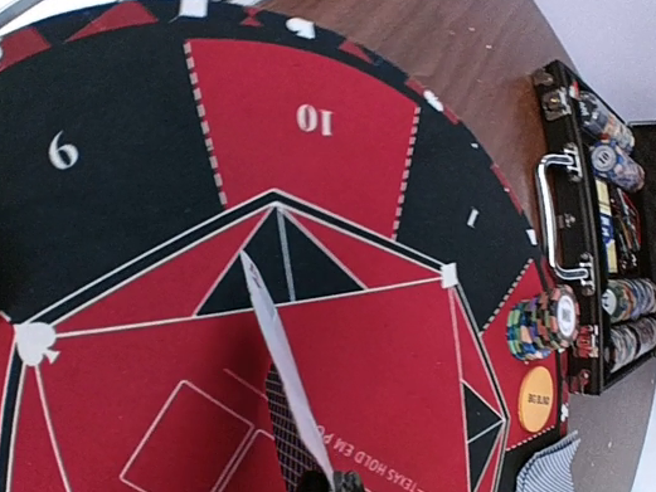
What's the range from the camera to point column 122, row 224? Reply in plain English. Maybe 141mm.
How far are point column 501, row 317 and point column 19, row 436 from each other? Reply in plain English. I get 264mm.
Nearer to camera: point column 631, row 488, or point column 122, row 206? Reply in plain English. point column 122, row 206
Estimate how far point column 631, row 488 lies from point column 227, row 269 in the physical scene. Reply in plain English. Straight line: 631mm.
